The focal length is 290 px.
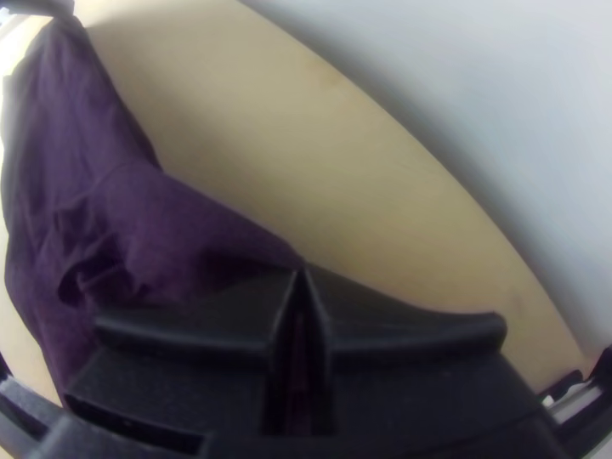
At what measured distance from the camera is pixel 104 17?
253 millimetres

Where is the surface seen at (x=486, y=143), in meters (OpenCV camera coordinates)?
(0.224, -0.100, 0.299)

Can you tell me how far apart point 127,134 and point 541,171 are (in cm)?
42.4

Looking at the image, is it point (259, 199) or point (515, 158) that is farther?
point (515, 158)

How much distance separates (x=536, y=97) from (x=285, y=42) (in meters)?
0.28

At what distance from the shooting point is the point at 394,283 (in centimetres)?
21.8

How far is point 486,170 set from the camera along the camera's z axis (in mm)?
328

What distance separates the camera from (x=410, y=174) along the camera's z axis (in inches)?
9.54

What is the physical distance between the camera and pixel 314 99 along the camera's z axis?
0.25 meters

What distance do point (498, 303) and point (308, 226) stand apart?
7.56 inches

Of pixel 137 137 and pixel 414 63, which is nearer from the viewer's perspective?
pixel 137 137

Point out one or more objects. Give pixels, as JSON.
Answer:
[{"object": "cloth", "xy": [142, 221]}]

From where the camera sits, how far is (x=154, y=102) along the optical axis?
0.753ft

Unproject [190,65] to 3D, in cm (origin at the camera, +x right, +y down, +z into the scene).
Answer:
(-11.8, -16.3, 24.4)

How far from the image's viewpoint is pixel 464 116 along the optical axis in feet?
0.98

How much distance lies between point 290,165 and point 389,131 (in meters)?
0.10

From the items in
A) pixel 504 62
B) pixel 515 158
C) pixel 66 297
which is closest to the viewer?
pixel 66 297

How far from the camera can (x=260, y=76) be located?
0.25 metres
